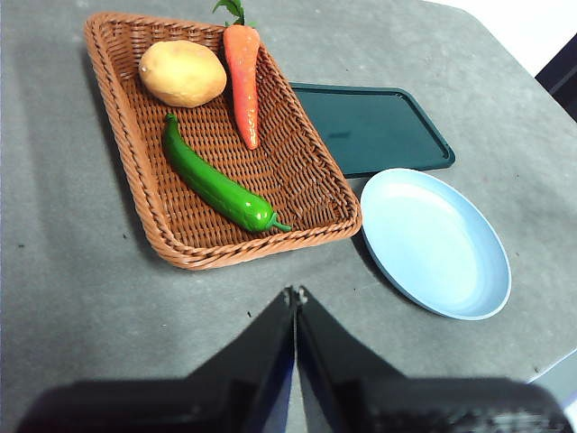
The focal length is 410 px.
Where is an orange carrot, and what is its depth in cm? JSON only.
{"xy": [243, 80], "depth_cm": 43.3}
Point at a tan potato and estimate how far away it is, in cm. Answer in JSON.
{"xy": [183, 73], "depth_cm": 39.3}
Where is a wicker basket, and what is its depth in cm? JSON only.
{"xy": [142, 196], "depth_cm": 30.8}
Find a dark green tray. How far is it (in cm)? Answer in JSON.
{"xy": [370, 128], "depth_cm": 57.6}
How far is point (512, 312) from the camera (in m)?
0.48
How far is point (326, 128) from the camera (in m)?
0.54
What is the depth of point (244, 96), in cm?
43.1
